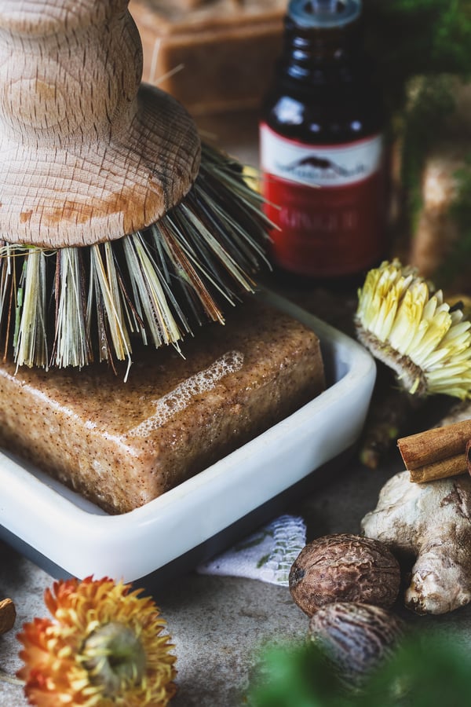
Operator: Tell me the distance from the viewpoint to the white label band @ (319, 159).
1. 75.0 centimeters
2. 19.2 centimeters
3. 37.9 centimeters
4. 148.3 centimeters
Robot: 3
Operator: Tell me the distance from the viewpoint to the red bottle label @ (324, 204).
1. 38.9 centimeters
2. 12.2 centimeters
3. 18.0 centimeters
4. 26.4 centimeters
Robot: 1
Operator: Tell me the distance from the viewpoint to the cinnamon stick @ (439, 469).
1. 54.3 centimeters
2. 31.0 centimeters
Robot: 2
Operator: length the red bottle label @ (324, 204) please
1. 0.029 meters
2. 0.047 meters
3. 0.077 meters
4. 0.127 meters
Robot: 2
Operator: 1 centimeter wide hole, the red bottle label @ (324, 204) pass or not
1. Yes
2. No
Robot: 2
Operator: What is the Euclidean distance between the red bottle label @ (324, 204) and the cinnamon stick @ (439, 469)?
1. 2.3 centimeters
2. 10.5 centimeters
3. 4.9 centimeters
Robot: 2
